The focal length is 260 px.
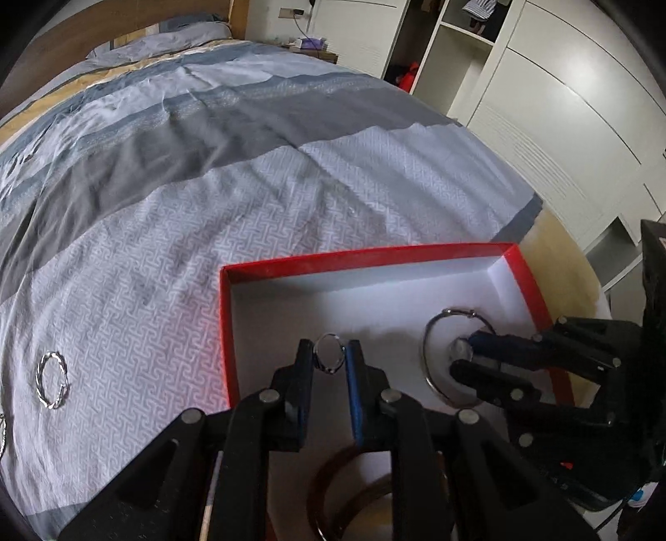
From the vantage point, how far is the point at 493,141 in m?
0.791

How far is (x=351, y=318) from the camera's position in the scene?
0.143 m

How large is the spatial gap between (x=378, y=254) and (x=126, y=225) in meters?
0.176

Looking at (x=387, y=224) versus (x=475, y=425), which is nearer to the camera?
(x=475, y=425)

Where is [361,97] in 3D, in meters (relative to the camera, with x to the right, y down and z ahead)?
(0.051, -0.291, 0.330)

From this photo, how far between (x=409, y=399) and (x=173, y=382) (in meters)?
0.110

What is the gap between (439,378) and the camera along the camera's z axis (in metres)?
0.135

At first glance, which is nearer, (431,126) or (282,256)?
(282,256)

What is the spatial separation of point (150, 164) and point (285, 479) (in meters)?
0.262

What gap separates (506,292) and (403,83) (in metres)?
1.411

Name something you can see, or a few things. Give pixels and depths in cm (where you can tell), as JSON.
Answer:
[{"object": "striped cover", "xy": [209, 166], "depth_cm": 18.2}, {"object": "small bedside stand", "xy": [324, 55]}, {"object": "wall socket", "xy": [291, 12]}]

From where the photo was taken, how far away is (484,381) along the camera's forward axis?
4.52 inches

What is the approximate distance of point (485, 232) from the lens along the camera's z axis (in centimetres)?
20.3

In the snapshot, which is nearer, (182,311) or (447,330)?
(182,311)

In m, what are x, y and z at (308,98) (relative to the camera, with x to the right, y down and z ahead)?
(-0.031, -0.260, 0.298)

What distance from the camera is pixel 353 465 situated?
10.3 cm

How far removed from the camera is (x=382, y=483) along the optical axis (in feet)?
0.323

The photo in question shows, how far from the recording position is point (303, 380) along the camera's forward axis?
0.086 metres
